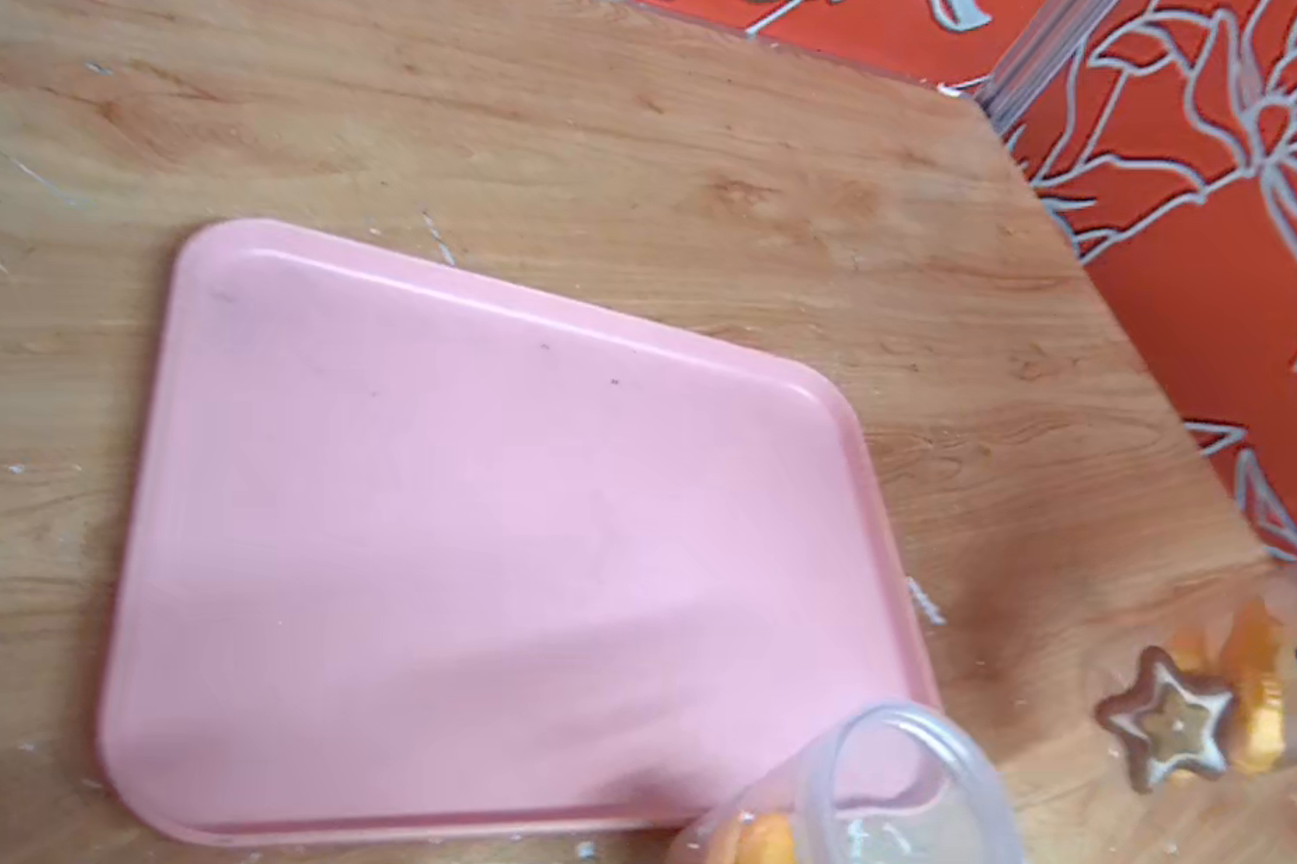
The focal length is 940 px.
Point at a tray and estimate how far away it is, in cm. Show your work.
Pixel: (516, 574)
Endpoints: (132, 513), (921, 647)
Apparent span = √((921 - 132)² + (647 - 513)²) = 800 px
True span ≈ 31.6 cm
Distance = focal length × true span / apparent span = 940 × 31.6 / 800 = 37.1 cm
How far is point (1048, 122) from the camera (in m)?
0.894
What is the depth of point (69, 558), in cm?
27.5
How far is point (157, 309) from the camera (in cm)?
33.1
